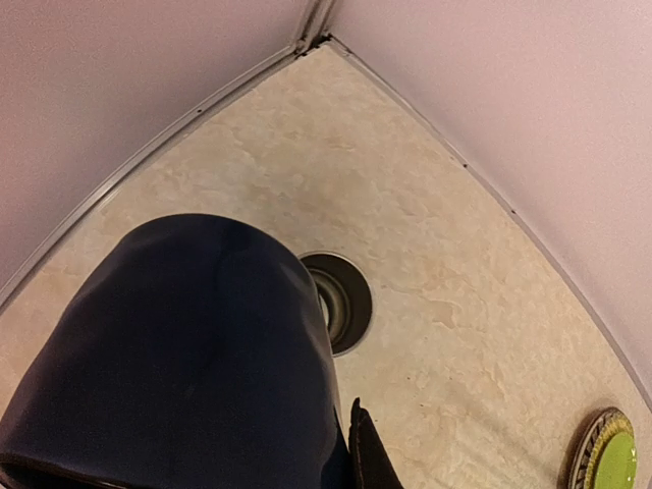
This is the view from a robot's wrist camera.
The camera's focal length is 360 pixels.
Query: Relative to the camera, is the dark blue mug at 195,357 farther off than the point at 553,169?
Result: No
Query: Relative to the camera, is the point at 106,54 farther off than the point at 631,293?
Result: No
Query: Relative to the camera, is the point at 258,375 farther off than the point at 452,262?
Result: No
Query: Relative to the camera, is the point at 200,145 farther off than the point at 449,118?
Result: No
Query: What is the true 3D distance from the point at 200,145 to the point at 106,54? Use centimeters.
Result: 14.2 cm
Query: dist the point at 449,118 to the dark blue mug at 195,357? Use centimeters.
Result: 48.7 cm
